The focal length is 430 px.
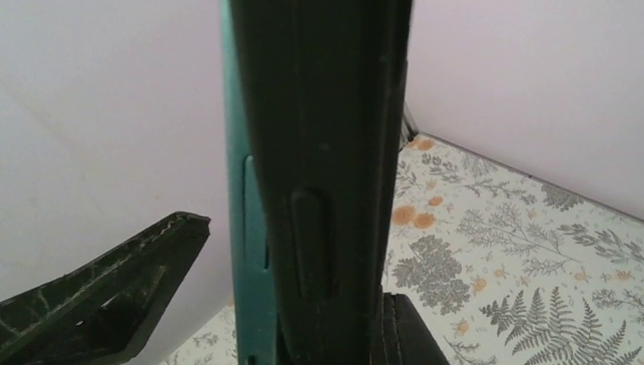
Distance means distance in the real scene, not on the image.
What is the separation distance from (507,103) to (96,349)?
508 mm

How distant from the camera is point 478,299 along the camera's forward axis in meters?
0.502

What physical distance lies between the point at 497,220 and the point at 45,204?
1.983 ft

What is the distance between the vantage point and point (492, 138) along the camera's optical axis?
0.610 meters

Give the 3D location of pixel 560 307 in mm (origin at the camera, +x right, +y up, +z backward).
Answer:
(256, -134, -445)

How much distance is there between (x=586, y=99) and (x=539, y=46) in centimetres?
7.2

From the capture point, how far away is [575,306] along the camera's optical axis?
43.9cm

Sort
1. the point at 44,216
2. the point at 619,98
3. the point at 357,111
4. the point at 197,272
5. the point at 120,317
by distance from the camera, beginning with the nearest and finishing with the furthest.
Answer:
the point at 357,111
the point at 120,317
the point at 619,98
the point at 44,216
the point at 197,272

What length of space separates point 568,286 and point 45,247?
67.1 cm

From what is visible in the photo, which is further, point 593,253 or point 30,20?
point 30,20

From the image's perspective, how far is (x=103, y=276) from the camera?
4.90 inches

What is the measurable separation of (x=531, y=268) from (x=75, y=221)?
60.5cm

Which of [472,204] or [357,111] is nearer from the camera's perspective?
[357,111]

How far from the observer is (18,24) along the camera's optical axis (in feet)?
1.688

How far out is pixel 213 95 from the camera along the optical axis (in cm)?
64.3

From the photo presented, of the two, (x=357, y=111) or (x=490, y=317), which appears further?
(x=490, y=317)

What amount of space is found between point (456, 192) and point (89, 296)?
57.9 centimetres

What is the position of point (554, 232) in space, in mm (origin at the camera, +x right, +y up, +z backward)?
(287, -61, -511)

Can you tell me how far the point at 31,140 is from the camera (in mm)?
565

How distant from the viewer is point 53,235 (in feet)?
2.030

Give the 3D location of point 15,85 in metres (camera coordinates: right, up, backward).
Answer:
(-0.365, 0.116, -0.536)

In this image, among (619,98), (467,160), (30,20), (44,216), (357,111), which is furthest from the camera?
(467,160)

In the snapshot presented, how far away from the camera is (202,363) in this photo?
2.139ft
